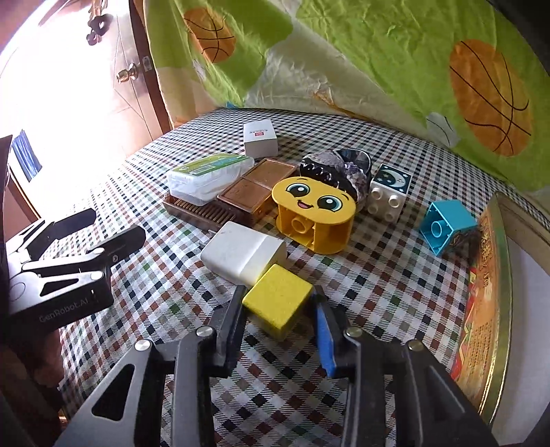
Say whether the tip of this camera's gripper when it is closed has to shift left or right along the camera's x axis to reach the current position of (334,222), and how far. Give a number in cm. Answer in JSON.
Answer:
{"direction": "right", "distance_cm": 3.4}

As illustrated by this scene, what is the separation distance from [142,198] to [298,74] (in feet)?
1.062

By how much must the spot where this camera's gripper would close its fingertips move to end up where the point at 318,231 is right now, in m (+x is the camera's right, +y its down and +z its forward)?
(0.025, -0.040, 0.006)

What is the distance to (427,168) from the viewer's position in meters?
0.215

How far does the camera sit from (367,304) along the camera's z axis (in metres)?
0.120

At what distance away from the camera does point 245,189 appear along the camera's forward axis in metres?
0.182

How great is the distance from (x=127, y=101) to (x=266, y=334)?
938 mm

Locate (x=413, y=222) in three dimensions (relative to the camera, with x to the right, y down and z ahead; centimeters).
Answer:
(12.1, -1.2, 16.0)

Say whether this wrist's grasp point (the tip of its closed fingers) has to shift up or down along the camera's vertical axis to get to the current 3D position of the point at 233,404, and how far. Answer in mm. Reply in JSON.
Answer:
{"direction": "down", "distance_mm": 55}

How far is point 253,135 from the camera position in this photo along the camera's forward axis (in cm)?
24.2

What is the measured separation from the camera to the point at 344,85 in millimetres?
273

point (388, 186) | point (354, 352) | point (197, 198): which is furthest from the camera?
point (197, 198)

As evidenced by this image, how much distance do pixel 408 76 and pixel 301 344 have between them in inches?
13.43

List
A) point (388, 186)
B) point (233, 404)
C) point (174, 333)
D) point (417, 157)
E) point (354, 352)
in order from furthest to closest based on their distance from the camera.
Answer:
point (417, 157) > point (388, 186) > point (174, 333) > point (233, 404) > point (354, 352)

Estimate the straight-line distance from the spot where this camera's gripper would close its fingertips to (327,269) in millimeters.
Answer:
38

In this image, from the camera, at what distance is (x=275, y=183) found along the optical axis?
0.600ft

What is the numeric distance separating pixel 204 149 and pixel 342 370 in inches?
12.69

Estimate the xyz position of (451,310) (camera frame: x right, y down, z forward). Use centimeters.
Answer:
(12.3, 5.2, 10.5)

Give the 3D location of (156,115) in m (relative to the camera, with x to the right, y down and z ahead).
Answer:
(-0.394, -0.395, 0.522)

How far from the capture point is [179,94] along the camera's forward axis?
17.77 inches

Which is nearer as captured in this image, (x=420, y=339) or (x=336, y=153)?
(x=420, y=339)

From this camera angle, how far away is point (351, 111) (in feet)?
1.020

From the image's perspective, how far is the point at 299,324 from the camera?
0.386ft

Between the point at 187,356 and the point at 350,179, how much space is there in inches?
6.19

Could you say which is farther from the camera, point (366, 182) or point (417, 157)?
point (417, 157)

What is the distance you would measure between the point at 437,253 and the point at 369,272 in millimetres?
65

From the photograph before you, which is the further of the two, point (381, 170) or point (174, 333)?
point (381, 170)
